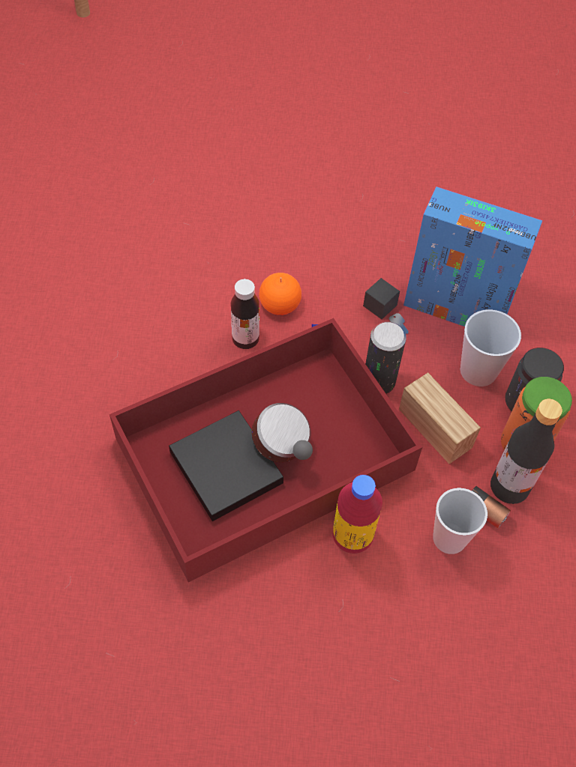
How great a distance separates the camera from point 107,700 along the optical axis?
4.085ft

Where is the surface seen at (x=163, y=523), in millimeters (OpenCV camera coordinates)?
(-172, 195, 1311)

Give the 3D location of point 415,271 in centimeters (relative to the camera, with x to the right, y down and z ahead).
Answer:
(20.5, -18.0, 151.6)

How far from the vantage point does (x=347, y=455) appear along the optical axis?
1443 mm

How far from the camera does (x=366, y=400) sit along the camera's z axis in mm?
1486

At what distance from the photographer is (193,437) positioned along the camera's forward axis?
4.680ft

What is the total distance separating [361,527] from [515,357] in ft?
1.477

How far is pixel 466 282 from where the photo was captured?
1.489 m

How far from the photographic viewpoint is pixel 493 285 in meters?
1.471

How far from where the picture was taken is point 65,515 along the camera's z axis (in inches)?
54.39

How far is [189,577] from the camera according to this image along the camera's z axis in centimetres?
131.9

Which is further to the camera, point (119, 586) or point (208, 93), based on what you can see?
point (208, 93)

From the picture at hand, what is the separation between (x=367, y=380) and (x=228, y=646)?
0.446 metres

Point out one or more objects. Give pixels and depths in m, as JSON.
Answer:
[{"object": "block", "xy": [439, 418], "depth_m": 1.410}, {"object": "key", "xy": [398, 320], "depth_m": 1.579}]

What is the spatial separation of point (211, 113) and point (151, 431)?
2.324ft

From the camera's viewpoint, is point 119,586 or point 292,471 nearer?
point 119,586

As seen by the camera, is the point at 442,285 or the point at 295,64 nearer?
the point at 442,285

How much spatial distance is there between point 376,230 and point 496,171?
0.275 m
